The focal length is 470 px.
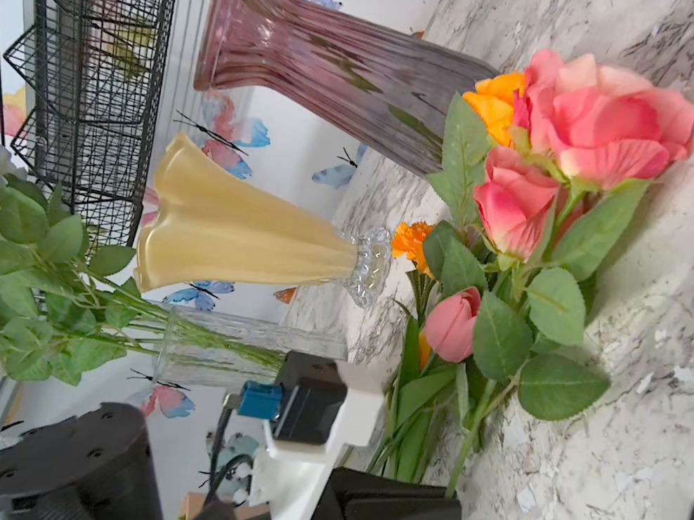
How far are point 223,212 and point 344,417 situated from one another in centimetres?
29.5

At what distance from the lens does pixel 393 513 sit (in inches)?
9.74

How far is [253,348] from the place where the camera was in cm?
56.8

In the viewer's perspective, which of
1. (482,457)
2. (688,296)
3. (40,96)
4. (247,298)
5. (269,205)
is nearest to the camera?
(688,296)

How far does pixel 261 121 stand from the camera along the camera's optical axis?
2.401 ft

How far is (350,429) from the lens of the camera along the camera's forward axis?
0.22 m

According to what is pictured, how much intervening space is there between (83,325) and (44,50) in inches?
11.93

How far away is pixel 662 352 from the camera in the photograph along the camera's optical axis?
0.19 metres

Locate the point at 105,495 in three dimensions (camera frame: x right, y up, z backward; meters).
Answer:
(-0.086, -0.082, -0.199)

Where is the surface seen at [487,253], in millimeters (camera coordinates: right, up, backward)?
(94, 4, -299)

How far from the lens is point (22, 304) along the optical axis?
575 mm

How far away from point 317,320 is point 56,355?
0.31 m

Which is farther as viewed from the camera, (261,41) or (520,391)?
(261,41)

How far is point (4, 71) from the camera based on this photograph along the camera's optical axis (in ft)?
2.20

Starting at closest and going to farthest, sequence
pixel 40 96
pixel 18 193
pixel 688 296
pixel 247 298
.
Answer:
pixel 688 296
pixel 18 193
pixel 40 96
pixel 247 298

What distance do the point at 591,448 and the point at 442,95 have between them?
24.2cm

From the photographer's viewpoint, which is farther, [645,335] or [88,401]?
[88,401]

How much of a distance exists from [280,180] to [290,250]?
0.33 meters

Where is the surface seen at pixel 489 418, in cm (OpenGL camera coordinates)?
(9.7, -10.0, -30.5)

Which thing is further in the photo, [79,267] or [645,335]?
[79,267]

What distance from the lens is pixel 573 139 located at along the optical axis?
0.704 feet

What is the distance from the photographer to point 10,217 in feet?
1.75
